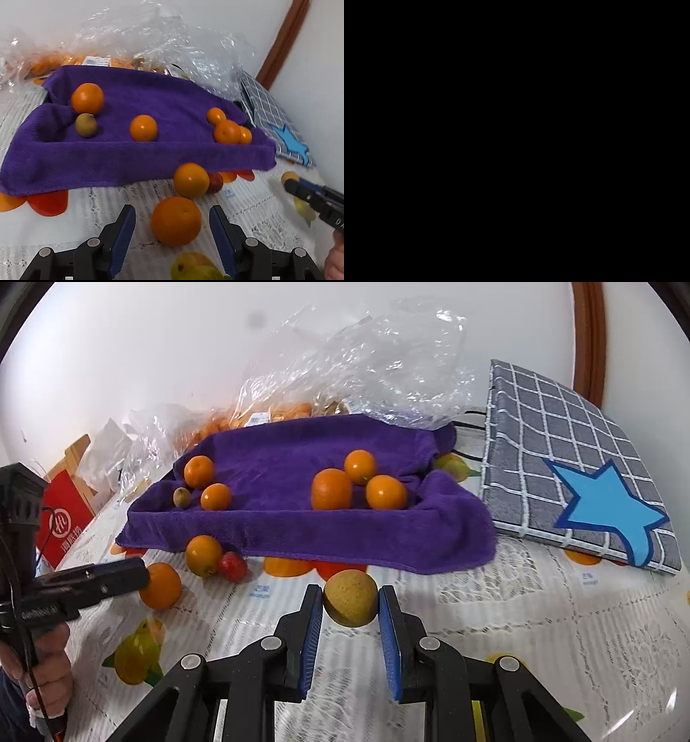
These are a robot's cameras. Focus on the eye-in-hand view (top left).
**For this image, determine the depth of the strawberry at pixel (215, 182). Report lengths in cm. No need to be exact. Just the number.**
17

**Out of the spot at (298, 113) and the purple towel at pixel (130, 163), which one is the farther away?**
spot at (298, 113)

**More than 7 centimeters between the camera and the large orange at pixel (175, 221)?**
yes

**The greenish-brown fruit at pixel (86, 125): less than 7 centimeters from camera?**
no

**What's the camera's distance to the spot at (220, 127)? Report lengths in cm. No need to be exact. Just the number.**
24

